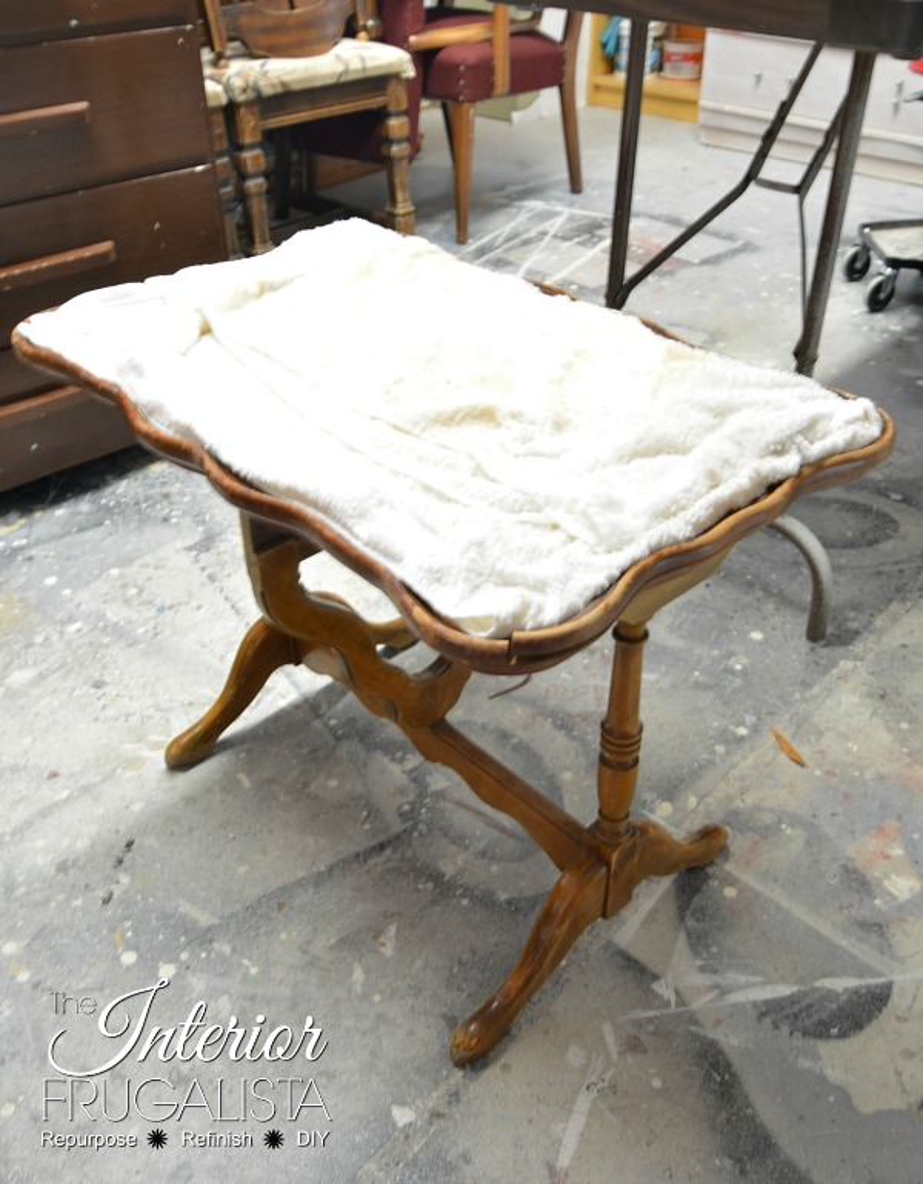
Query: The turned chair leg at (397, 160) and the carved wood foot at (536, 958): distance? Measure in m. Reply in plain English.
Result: It's about 2.02 m.
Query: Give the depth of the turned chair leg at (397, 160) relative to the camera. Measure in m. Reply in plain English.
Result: It's roughly 3.24 m from the lens.
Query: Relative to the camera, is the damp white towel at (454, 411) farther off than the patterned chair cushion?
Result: no
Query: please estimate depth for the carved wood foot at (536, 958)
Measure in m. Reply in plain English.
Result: 1.64 m.
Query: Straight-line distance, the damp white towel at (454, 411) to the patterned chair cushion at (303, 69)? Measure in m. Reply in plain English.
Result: 1.65 m or so.
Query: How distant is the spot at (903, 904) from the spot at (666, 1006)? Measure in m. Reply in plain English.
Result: Roughly 0.30 m.
